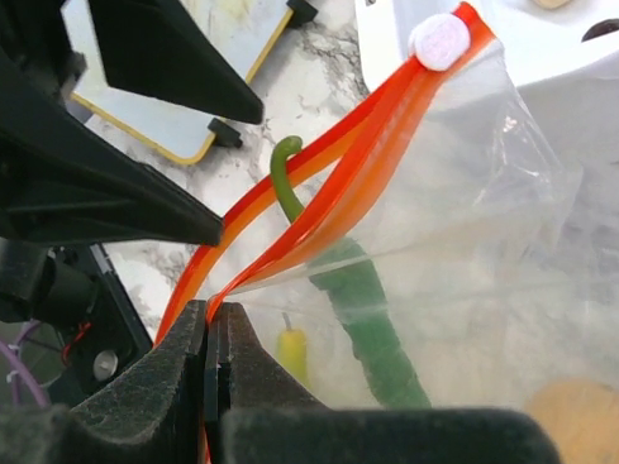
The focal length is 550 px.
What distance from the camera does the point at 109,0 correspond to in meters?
0.202

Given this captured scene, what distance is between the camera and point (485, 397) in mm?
352

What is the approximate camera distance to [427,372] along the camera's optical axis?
371 mm

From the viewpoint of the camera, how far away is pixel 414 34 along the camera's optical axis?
0.161 m

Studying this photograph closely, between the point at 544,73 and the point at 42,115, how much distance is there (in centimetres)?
21.6

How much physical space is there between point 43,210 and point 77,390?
38.0 cm

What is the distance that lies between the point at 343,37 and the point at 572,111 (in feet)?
0.942

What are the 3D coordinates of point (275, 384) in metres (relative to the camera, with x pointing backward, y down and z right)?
(-0.087, 0.024, -0.006)

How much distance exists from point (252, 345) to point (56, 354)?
51.1 centimetres

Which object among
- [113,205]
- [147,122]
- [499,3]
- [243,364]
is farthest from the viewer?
[147,122]

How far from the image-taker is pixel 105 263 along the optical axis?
560 millimetres

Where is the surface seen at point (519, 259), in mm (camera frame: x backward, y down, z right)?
(-376, 18, 135)

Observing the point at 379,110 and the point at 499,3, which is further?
the point at 499,3

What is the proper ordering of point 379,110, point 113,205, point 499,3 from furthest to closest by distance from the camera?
point 499,3 → point 113,205 → point 379,110

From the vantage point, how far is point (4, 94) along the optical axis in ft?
0.474

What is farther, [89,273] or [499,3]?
[89,273]

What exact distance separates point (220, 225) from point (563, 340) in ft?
0.808

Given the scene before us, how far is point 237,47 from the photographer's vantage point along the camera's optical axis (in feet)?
1.757

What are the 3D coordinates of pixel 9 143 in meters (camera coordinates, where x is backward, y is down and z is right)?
(-0.170, -0.029, -0.099)

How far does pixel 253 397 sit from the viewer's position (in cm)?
8.1

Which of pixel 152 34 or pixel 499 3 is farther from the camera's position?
pixel 499 3

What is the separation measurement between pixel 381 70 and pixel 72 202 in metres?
0.187

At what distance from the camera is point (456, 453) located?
3.3 cm
